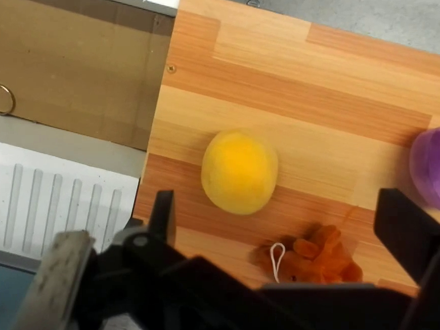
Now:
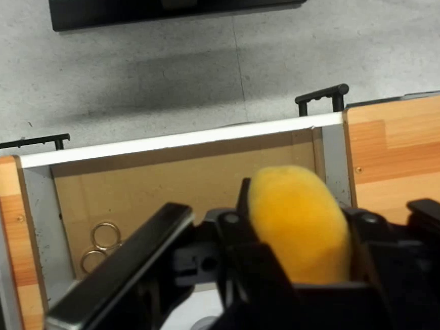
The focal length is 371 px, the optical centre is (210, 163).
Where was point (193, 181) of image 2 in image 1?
[32, 30]
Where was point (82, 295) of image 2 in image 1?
on the gripper
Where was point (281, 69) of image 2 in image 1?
[264, 1]
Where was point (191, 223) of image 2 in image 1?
on the gripper
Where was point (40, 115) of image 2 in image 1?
out of view
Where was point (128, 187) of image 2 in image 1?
out of view
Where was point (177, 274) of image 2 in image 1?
on the gripper
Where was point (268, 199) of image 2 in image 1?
moved
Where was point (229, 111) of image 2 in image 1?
hidden
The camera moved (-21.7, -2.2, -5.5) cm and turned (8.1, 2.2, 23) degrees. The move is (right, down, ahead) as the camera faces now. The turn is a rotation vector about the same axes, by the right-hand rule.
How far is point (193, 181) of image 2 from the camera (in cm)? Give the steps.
Same point in image 1: (32, 30)
Lens distortion: small
Without the rotation = (32, 30) rotated by (-8.1, -2.2, -23) degrees = (-8, 164)
Shift in x = -8 - 193 = -201 px
Pixels from centre = -8 - 210 = -218 px
Depth = (focal length · move right - pixels from centre · move ahead) / shift = (371 · (-21.7) - (-218) · (-5.5)) / (-201) = (-8050.7 - 1199) / (-201) = -9249.7 / (-201) = 46.0 cm
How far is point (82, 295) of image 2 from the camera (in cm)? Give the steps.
Same point in image 1: it moves with the camera, so can't triangulate
Depth by eye ≈ 8.9 cm
